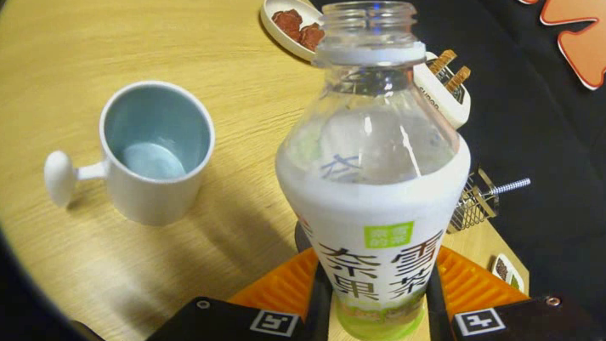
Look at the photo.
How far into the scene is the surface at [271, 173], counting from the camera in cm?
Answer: 29.9
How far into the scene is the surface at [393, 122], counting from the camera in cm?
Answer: 6.8
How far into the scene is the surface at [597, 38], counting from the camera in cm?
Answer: 23.8
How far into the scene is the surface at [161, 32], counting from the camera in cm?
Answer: 32.5
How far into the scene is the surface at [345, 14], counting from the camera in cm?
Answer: 6.2
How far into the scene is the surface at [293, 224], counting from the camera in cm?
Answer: 27.4
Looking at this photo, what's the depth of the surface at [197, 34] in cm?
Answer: 36.5
